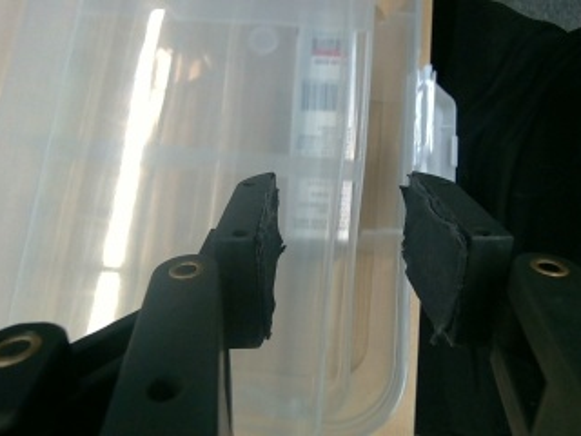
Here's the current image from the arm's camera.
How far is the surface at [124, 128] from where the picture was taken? 256 millimetres
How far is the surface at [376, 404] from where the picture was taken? 185 millimetres
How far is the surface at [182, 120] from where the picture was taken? 251 millimetres
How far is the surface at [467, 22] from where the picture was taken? 373 millimetres
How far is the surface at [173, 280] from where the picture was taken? 74 millimetres
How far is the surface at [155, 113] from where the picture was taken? 255 millimetres
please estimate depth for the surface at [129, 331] 73 millimetres
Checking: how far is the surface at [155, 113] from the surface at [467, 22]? 312 millimetres
